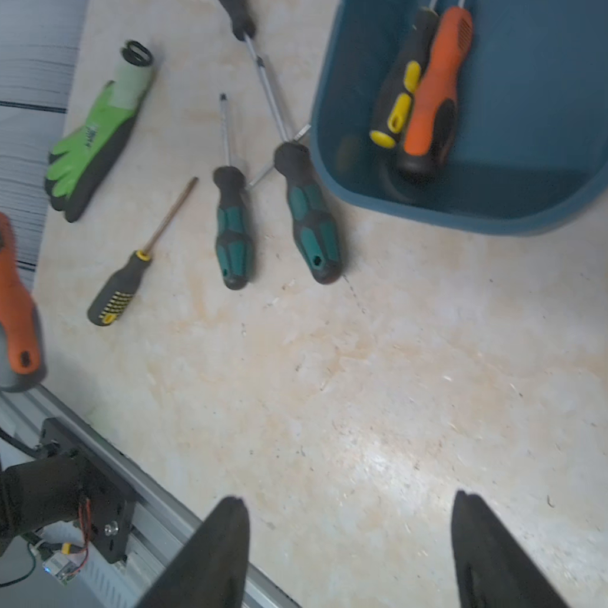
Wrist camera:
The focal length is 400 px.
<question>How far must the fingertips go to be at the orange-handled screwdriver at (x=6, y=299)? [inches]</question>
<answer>7.5</answer>
